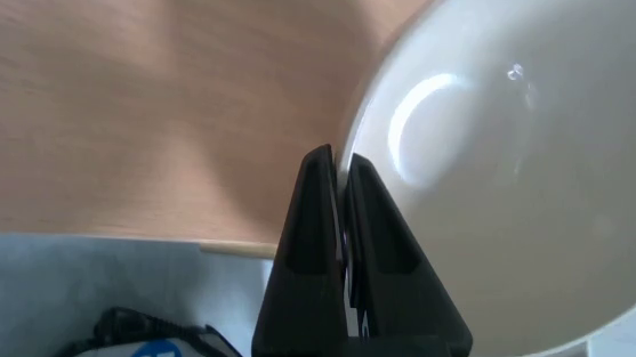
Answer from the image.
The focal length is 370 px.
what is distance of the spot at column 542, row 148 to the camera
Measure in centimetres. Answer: 16.6
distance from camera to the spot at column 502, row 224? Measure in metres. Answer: 0.166
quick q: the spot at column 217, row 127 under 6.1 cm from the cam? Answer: No.
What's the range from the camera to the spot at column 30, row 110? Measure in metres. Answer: 0.111
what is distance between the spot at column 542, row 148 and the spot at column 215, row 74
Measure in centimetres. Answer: 14.6
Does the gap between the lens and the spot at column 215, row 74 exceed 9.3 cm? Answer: Yes.
